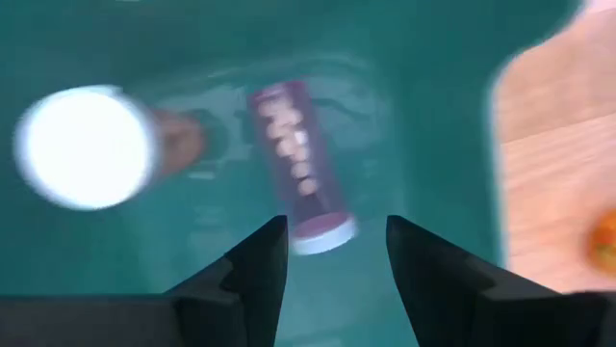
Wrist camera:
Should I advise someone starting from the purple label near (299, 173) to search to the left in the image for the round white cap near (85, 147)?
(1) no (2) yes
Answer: (2) yes
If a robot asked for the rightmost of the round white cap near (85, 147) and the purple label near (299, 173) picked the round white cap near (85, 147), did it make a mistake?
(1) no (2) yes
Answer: (2) yes
